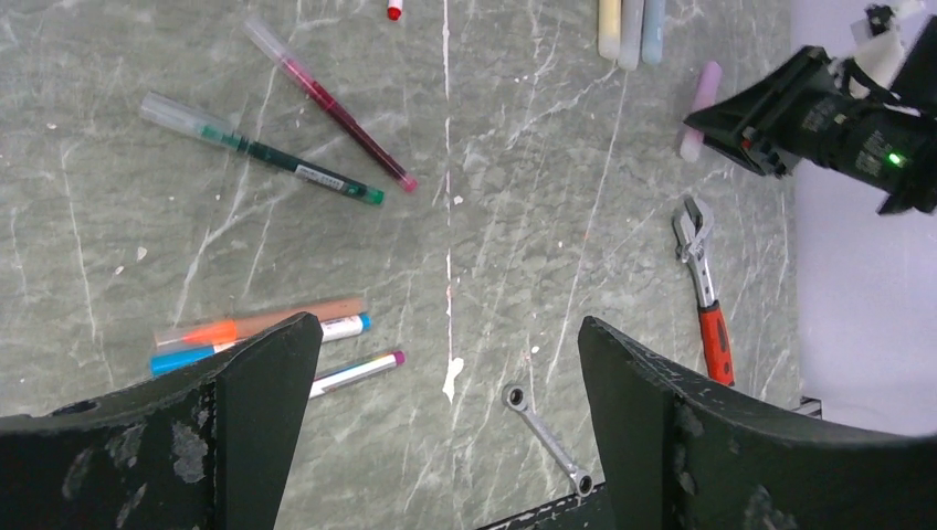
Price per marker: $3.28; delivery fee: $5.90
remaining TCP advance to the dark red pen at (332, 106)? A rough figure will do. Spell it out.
Nineteen centimetres.
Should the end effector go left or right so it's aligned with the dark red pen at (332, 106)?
Left.
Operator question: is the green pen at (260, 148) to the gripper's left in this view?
Yes.
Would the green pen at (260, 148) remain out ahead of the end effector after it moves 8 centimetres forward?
Yes.
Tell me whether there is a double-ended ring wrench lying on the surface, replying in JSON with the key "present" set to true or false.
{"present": true}
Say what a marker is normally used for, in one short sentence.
It is normally used for writing, drawing or colouring.
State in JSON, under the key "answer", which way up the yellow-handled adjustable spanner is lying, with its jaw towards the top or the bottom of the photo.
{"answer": "The adjustable spanner's handle is red and black, not yellow, and its jaw is towards the top of the photo."}
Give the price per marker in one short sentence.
The price per marker is $3.28.
